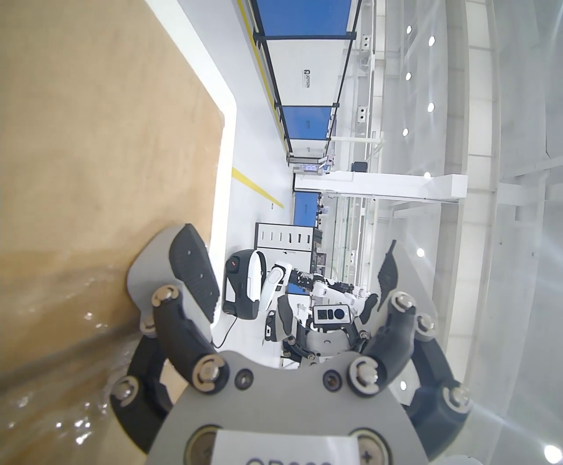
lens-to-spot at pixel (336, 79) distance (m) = 2.9
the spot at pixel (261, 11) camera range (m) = 2.0
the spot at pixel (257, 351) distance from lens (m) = 3.9
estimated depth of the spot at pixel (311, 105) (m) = 3.6
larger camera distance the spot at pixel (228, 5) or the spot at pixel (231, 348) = spot at pixel (231, 348)
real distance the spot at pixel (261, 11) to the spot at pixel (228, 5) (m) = 0.6
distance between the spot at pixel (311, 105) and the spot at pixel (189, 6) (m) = 2.7
